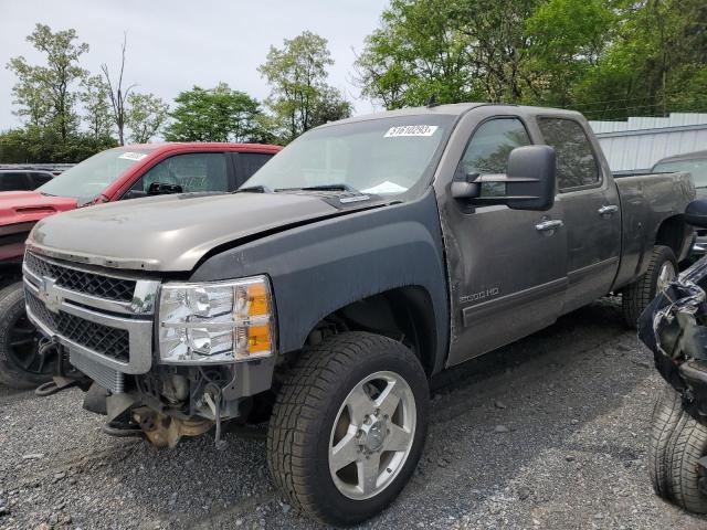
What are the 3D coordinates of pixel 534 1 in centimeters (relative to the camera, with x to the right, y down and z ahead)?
(1050, -1532, 3044)

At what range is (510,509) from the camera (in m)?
2.39

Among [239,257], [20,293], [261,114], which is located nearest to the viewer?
[239,257]

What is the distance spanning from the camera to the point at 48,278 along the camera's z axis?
2381 mm

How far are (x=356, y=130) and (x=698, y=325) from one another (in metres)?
2.18

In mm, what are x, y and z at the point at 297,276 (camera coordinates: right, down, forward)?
(-214, 44, 2008)

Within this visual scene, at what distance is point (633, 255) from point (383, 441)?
9.94ft

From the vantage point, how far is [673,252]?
496 centimetres

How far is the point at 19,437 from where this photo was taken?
10.4ft

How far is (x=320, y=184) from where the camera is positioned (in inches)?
119

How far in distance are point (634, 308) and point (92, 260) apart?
4382mm

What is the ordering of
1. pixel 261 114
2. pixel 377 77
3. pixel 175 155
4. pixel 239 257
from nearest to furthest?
pixel 239 257
pixel 175 155
pixel 377 77
pixel 261 114

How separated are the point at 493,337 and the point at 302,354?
1.29 metres

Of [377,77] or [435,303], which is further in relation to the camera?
[377,77]

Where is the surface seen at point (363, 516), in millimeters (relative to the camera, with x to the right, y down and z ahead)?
(45, 1077, 2242)

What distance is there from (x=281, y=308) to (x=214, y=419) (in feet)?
1.60

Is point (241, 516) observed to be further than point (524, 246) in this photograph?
No

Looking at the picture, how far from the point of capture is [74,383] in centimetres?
260

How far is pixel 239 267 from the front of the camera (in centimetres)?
190

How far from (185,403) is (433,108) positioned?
2268 mm

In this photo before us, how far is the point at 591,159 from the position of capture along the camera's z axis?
4.04 meters

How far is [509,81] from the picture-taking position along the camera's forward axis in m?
31.4

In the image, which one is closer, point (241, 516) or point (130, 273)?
point (130, 273)
